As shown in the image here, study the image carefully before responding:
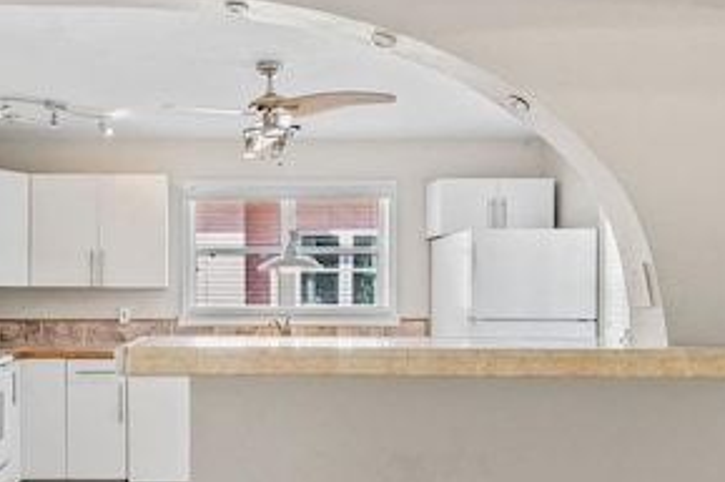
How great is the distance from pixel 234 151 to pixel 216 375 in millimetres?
4431

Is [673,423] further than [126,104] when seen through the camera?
No

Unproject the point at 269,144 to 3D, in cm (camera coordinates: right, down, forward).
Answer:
(-44, -45, 445)

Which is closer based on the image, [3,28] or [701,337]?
[701,337]

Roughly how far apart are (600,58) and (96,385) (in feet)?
13.1

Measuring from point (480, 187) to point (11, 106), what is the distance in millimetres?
2963

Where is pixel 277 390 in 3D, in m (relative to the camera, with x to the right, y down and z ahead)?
(-0.22, 0.38, 2.44)

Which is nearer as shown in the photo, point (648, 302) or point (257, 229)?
point (648, 302)

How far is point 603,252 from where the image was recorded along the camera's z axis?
19.0 feet

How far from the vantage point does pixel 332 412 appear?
246 cm

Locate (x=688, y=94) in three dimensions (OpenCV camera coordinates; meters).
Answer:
(0.79, -0.36, 2.57)

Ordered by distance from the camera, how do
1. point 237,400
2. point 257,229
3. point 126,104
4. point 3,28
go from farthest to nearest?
point 257,229 → point 126,104 → point 3,28 → point 237,400

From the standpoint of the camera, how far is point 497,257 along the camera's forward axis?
5701mm

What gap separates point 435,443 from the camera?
8.18 ft

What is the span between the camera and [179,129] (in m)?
6.10

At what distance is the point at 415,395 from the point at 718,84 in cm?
108

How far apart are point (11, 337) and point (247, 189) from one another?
6.27 ft

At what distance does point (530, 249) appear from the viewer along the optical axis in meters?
5.73

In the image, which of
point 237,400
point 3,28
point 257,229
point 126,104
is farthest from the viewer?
point 257,229

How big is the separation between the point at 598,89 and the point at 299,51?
6.62 feet

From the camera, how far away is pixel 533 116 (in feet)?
8.42

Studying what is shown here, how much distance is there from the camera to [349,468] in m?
2.46

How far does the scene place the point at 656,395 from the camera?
2.57 metres
